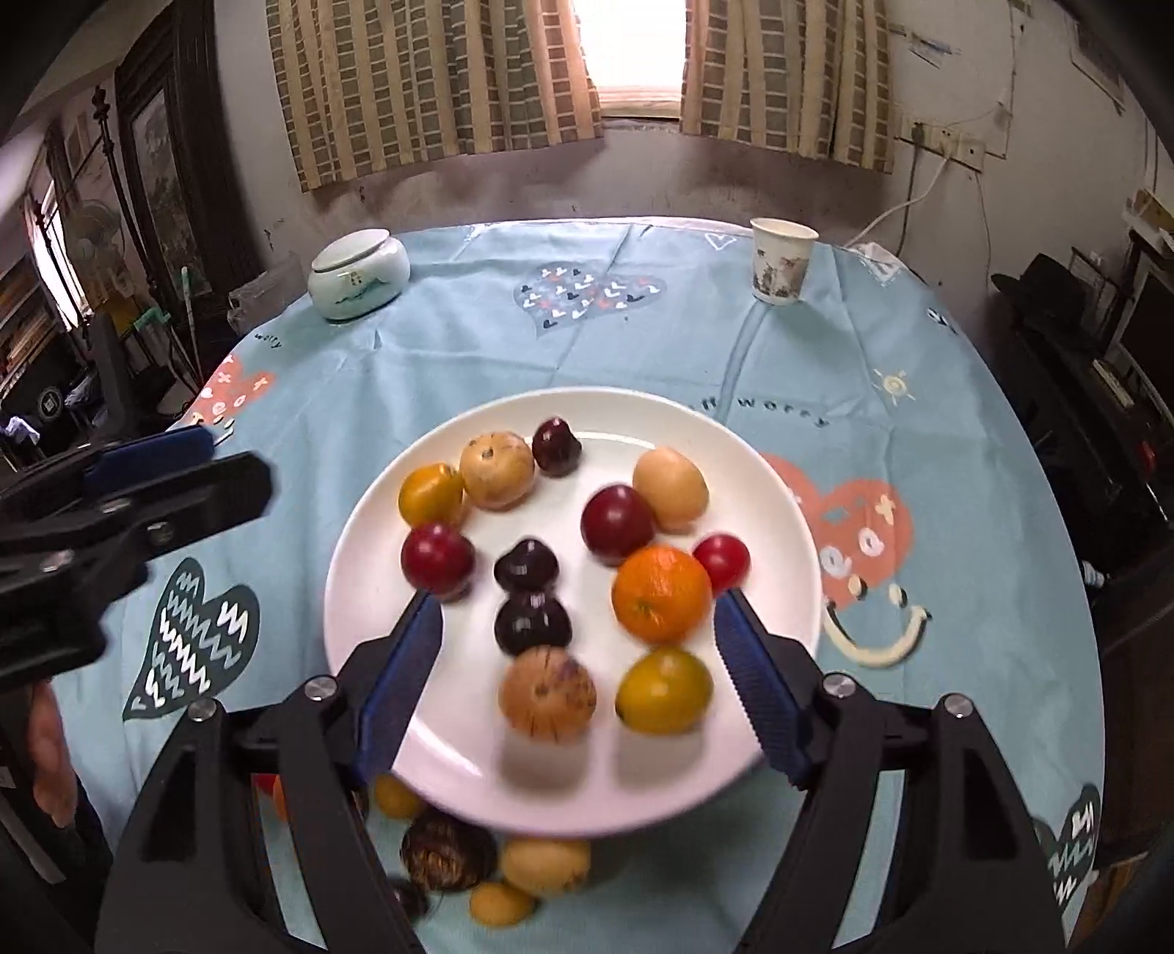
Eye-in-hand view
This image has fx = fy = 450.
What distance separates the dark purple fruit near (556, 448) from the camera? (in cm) 26.9 centimetres
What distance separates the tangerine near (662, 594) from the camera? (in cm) 18.5 centimetres
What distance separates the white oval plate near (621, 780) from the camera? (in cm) 16.5 centimetres
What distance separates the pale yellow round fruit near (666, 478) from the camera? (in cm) 22.9 centimetres
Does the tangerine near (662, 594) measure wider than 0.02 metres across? Yes
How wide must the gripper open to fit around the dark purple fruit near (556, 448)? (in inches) 1.1 inches
